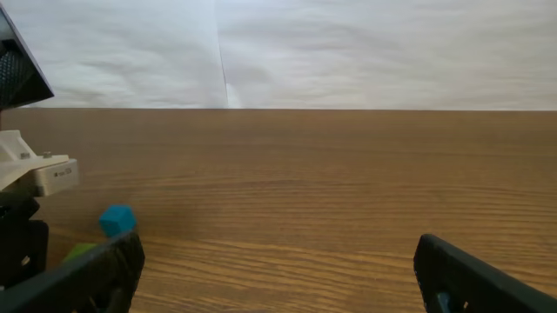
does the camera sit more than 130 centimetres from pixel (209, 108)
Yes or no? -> No.
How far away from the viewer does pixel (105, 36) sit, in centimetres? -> Its depth is about 61.2 centimetres.
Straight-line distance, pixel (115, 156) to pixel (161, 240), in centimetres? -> It comes to 24.8 centimetres.
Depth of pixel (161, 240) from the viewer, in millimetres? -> Roughly 334 millimetres.
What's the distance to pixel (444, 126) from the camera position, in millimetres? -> 529 millimetres.
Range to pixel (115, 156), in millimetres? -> Pixel (115, 156) sits about 503 millimetres away.
